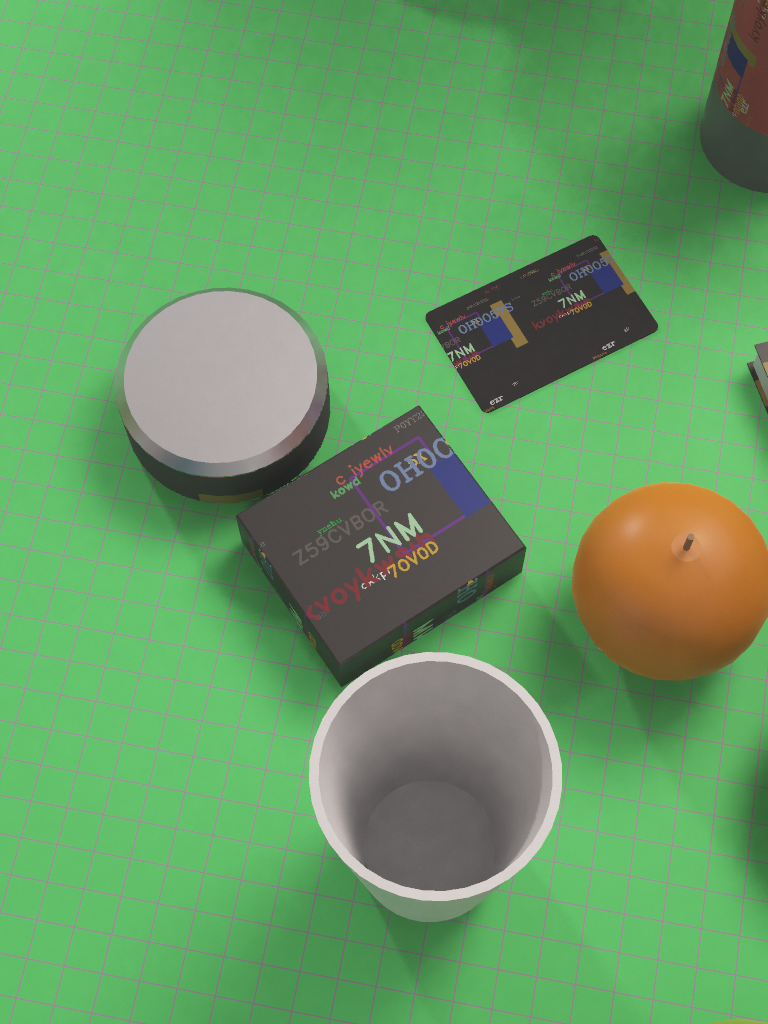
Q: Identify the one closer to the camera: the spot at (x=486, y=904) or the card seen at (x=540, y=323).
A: The spot at (x=486, y=904)
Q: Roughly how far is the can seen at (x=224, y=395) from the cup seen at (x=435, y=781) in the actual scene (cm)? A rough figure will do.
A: 17 cm
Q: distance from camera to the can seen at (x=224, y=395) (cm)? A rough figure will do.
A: 65 cm
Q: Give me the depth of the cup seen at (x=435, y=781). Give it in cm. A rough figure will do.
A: 62 cm
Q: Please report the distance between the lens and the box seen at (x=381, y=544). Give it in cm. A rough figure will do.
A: 63 cm
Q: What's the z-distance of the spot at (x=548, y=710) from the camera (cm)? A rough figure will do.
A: 64 cm
